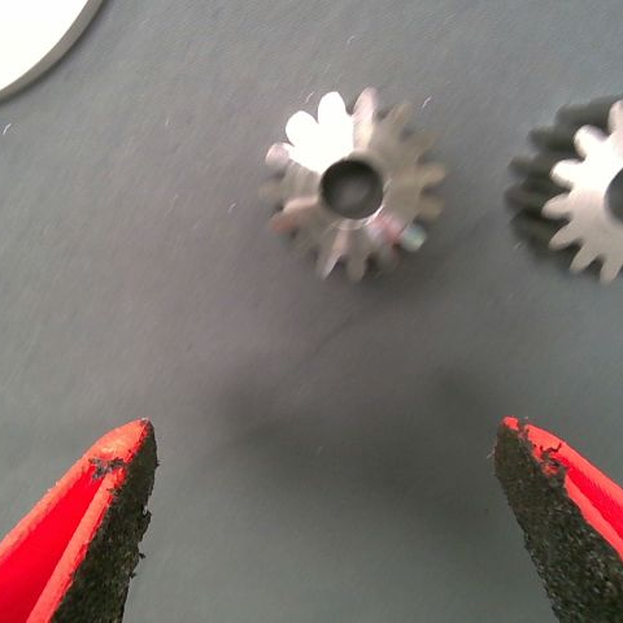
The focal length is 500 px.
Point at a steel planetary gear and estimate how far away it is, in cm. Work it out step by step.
Position in the image: (340, 155)
Opposite edges: (277, 230), (428, 139)
Span in the image = sqrt((428 - 277)**2 + (230 - 139)**2) = 176 px
Real span ~ 3.9 cm
Distance from the camera = focal length * real span / span in the image = 500 * 3.9 / 176 = 11.1 cm
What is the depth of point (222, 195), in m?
0.139
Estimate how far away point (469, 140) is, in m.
0.132
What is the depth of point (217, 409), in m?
0.162
